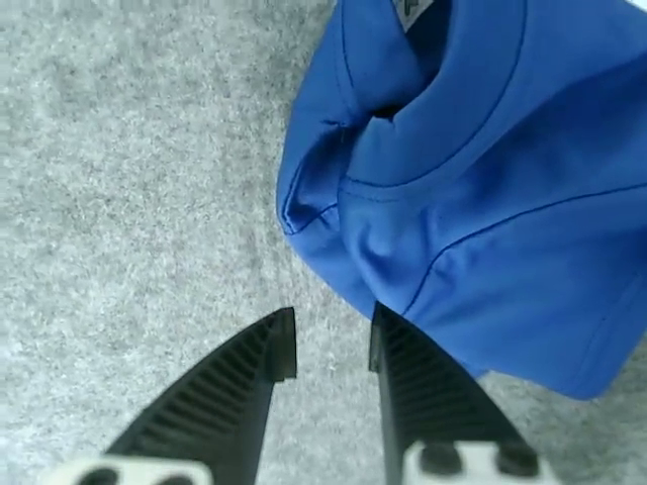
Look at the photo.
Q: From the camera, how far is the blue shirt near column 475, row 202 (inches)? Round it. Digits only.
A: 7
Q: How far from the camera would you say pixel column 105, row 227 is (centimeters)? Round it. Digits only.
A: 17
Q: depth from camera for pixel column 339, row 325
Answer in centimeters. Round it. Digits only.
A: 19
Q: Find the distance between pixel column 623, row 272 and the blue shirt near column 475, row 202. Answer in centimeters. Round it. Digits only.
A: 7
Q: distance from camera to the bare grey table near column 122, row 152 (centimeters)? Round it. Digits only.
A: 16
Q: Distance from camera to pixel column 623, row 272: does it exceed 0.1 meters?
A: yes
